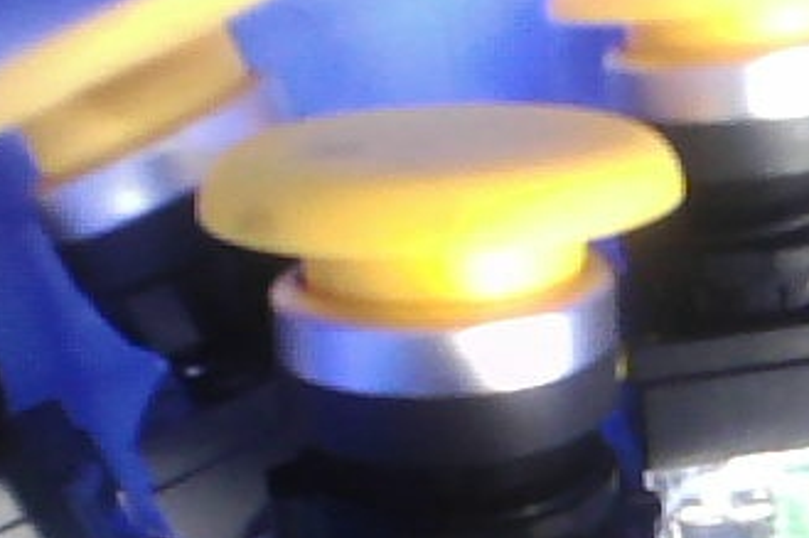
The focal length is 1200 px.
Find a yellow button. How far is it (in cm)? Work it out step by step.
Pixel: (146, 67)
Opposite edges: (86, 18), (148, 141)
Size in pixels = sqrt((148 - 86)^2 + (141 - 18)^2) = 138 px
Real size ≈ 1.2 cm
Distance = focal length * real size / size in pixels = 1200 * 1.2 / 138 = 10.4 cm
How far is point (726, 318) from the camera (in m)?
0.126
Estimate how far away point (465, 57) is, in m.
0.142
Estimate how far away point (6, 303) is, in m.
0.149
